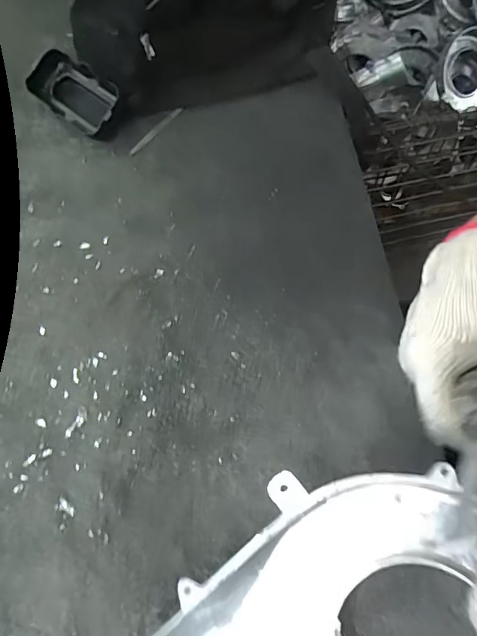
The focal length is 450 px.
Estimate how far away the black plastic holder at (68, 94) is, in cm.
44.2
